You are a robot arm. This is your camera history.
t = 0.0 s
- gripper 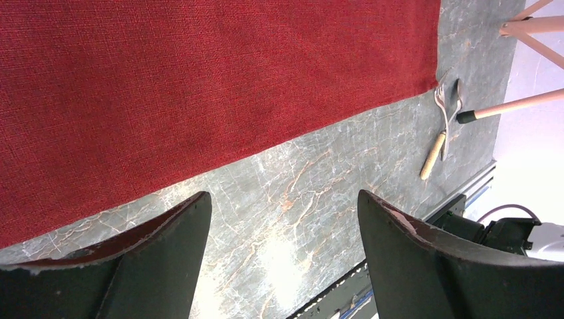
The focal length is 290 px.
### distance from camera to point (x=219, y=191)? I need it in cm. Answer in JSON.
{"estimate_cm": 21}

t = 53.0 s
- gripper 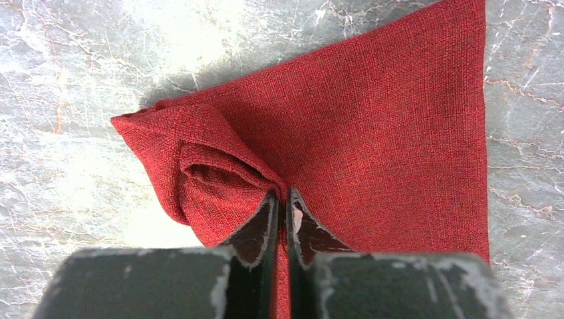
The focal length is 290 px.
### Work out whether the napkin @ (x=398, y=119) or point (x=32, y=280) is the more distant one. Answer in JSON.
{"estimate": "point (x=32, y=280)"}

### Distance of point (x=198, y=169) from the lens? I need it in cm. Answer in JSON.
{"estimate_cm": 14}

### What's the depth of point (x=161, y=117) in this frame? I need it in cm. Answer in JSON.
{"estimate_cm": 13}

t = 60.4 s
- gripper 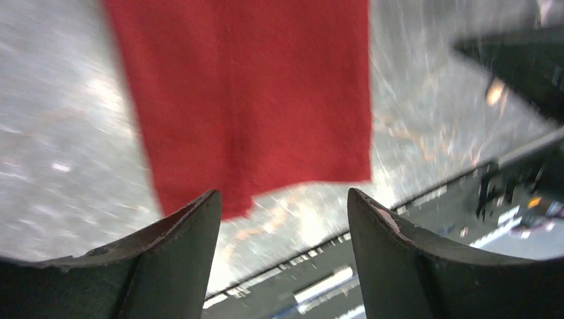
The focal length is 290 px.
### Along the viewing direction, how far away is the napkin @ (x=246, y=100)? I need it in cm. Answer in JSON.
{"estimate_cm": 20}

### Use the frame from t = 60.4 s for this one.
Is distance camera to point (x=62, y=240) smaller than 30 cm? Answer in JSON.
{"estimate": true}

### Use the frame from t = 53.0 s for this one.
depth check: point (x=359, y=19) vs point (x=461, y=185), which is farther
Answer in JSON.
{"estimate": "point (x=461, y=185)"}

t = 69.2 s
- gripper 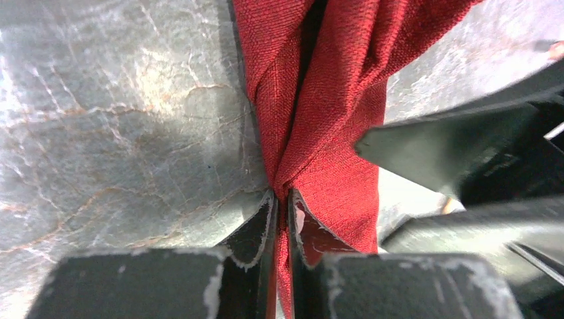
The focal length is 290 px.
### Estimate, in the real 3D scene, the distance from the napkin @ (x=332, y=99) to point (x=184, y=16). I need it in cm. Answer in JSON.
{"estimate_cm": 6}

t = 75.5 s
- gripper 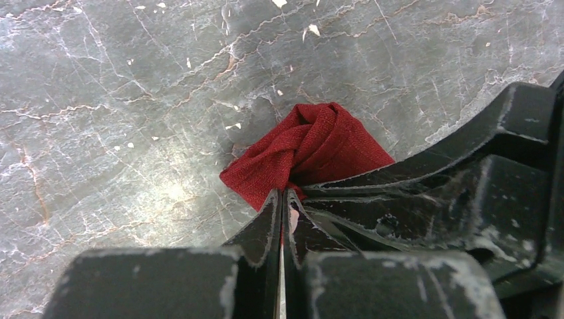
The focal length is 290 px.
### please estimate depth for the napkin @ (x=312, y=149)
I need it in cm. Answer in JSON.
{"estimate_cm": 15}

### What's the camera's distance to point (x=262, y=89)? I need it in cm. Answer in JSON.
{"estimate_cm": 17}

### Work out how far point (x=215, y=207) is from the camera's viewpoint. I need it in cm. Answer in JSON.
{"estimate_cm": 17}

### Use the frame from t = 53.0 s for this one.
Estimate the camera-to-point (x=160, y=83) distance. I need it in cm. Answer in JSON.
{"estimate_cm": 15}

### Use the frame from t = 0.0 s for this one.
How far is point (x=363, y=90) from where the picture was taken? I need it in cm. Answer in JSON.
{"estimate_cm": 29}

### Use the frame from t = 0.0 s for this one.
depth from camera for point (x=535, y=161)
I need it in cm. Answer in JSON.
{"estimate_cm": 65}

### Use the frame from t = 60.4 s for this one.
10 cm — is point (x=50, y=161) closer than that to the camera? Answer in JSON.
{"estimate": false}

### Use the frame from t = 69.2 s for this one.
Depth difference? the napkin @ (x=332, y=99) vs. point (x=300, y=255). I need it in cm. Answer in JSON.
{"estimate_cm": 5}

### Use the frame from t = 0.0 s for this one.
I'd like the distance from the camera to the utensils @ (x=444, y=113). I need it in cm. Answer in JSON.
{"estimate_cm": 42}

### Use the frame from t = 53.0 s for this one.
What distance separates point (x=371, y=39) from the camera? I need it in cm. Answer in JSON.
{"estimate_cm": 13}

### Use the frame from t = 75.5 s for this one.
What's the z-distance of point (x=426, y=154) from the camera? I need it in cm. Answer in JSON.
{"estimate_cm": 11}

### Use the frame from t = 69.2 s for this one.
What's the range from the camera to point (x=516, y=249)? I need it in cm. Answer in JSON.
{"estimate_cm": 9}

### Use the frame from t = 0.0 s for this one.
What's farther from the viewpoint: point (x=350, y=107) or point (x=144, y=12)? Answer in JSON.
{"estimate": "point (x=350, y=107)"}

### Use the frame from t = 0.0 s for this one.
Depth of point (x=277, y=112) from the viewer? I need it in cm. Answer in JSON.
{"estimate_cm": 23}

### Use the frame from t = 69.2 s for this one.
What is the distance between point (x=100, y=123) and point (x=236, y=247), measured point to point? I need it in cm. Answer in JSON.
{"estimate_cm": 6}

